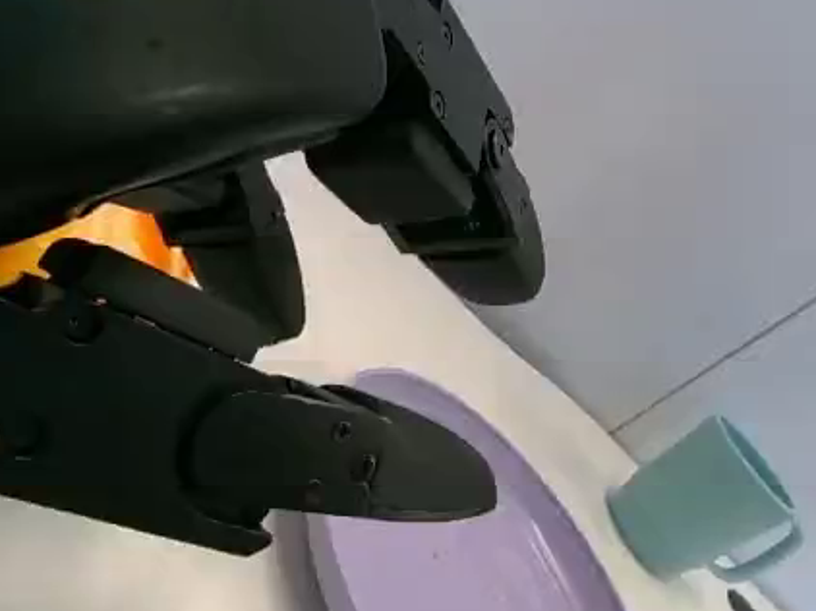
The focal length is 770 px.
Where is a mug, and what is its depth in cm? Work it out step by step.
Pixel: (702, 501)
Edges: (644, 564), (771, 470)
Apparent size = √((771 - 644)² + (564 - 470)²) = 158 px
Actual size ≈ 10.5 cm
Distance from the camera = focal length × actual size / apparent size = 770 × 10.5 / 158 = 51.2 cm
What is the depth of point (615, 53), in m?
0.50
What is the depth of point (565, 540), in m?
0.38
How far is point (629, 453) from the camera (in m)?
0.62
